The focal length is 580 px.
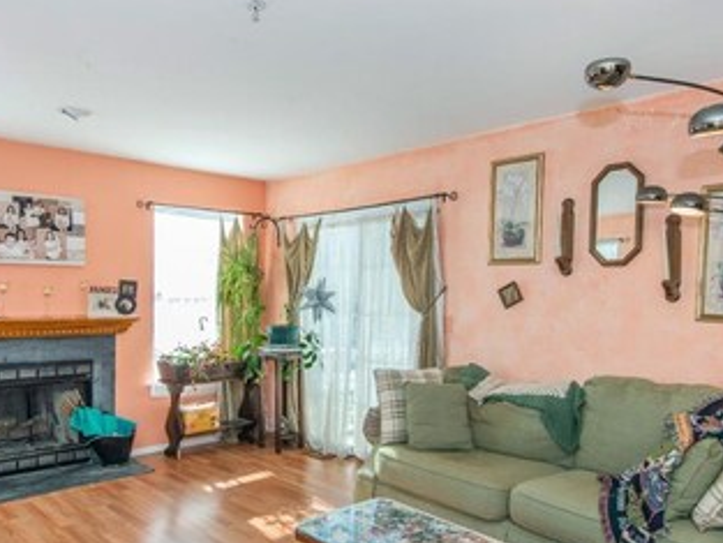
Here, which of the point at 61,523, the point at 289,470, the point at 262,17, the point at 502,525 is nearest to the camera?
the point at 262,17

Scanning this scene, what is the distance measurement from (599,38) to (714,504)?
6.46 feet

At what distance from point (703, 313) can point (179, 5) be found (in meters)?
2.91

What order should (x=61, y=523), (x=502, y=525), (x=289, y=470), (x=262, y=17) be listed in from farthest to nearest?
(x=289, y=470)
(x=61, y=523)
(x=502, y=525)
(x=262, y=17)

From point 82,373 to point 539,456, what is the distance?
3536mm

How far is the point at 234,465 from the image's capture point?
4.74m

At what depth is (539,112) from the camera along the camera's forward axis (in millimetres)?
3658

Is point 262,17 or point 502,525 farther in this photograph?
point 502,525

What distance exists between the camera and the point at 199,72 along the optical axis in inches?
116

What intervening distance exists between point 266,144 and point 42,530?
2.92 meters

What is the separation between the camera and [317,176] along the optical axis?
5444mm

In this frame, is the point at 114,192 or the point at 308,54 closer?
the point at 308,54

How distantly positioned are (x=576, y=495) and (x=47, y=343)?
3.87 meters

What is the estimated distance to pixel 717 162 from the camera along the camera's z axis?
3091 millimetres

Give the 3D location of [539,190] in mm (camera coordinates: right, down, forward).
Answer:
(1130, -520, 3798)

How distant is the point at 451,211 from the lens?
14.2 ft

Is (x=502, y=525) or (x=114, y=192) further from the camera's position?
(x=114, y=192)

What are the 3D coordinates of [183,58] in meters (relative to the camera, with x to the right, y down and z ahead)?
(-0.85, -1.01, 2.75)

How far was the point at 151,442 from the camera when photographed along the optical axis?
16.5 feet

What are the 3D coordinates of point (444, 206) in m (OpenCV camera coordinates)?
(0.61, -0.48, 4.38)

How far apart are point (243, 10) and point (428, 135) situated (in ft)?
6.96

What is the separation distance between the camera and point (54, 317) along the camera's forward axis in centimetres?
444

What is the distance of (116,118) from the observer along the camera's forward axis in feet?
12.3
